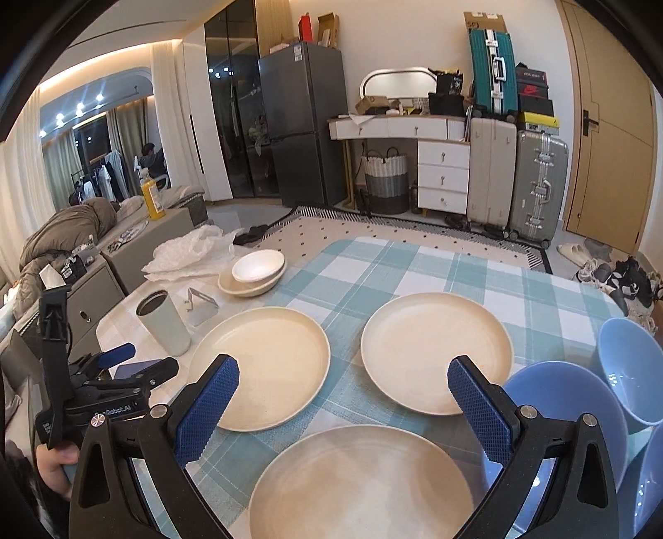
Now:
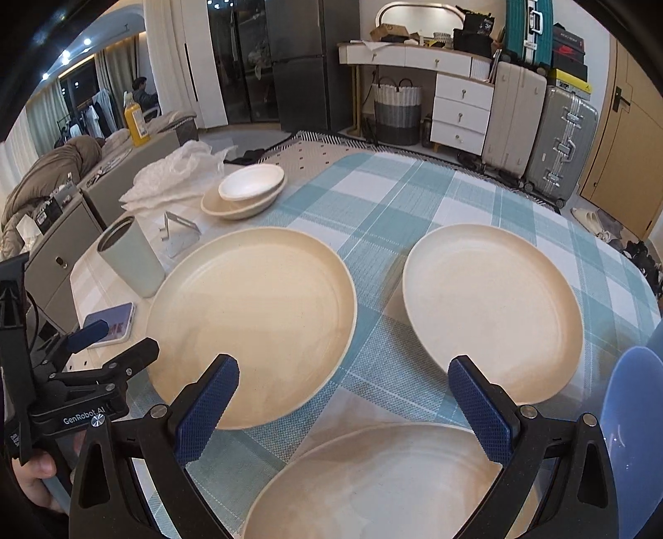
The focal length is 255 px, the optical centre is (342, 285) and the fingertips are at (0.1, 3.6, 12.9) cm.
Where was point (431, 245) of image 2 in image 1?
[387, 312]
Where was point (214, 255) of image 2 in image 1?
[232, 328]
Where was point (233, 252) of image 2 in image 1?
[246, 325]
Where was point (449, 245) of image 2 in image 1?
[403, 310]
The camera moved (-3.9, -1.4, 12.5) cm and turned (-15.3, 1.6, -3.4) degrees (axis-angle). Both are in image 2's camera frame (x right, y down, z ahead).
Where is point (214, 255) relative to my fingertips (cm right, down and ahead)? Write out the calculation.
In image 1: (232, 328)
Lens distortion: too large to triangulate
Depth ≈ 28.6 cm
Right of the camera ≈ -16.0 cm
Down from the camera ≈ -3.7 cm
Offset = (right, down, depth) - fingertips = (-16.0, -3.7, 28.6) - (0.1, 3.6, 12.9) = (-16.1, -7.3, 15.7) cm
Between the fingers? no
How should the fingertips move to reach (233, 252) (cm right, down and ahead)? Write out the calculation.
In image 1: (246, 325)
Lens distortion: small
Without the rotation = (246, 325) rotated by (15.3, -1.6, 3.4) degrees = (238, 251)
Shift in x = 238 - 233 = 5 px, too small to triangulate
Depth ≈ 29.2 cm
Right of the camera ≈ -13.4 cm
Down from the camera ≈ -4.1 cm
Offset = (right, down, depth) - fingertips = (-13.4, -4.1, 29.2) - (0.1, 3.6, 12.9) = (-13.5, -7.7, 16.3) cm
Between the fingers? no
